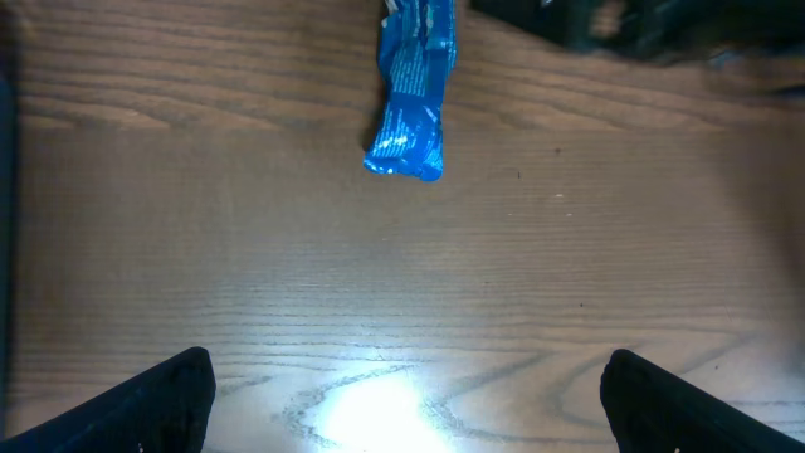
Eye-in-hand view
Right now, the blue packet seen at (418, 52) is 238mm from the gripper tips.
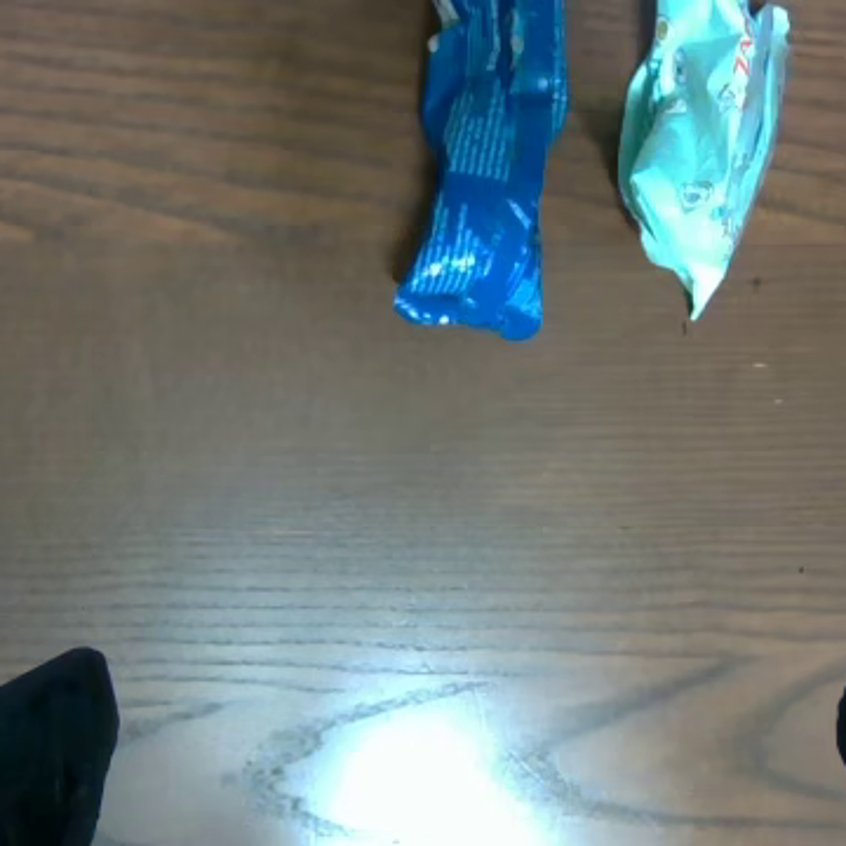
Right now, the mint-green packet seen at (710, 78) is 262mm from the gripper tips.
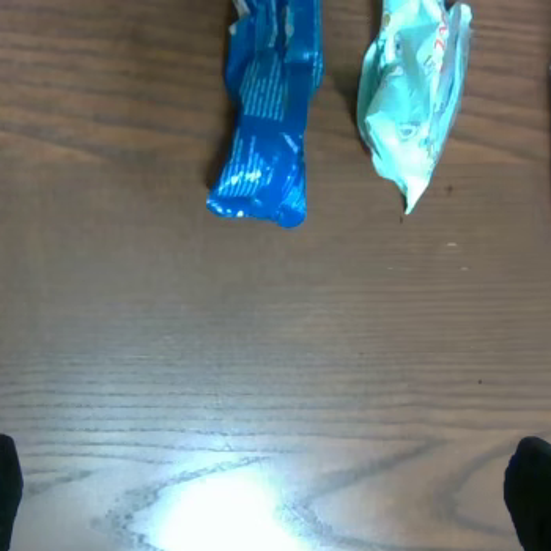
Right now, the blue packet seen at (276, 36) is 251mm from the gripper tips.
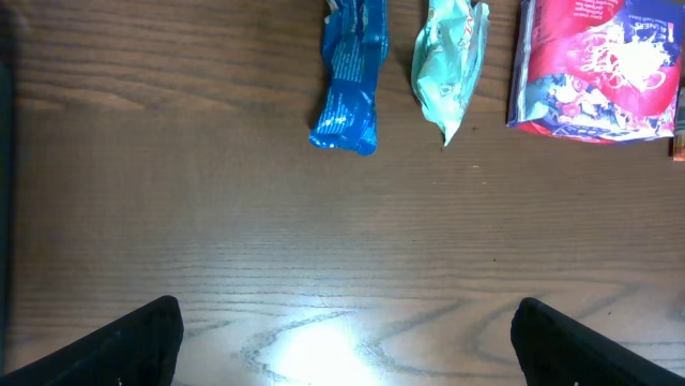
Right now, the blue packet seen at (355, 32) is 243mm from the gripper tips.
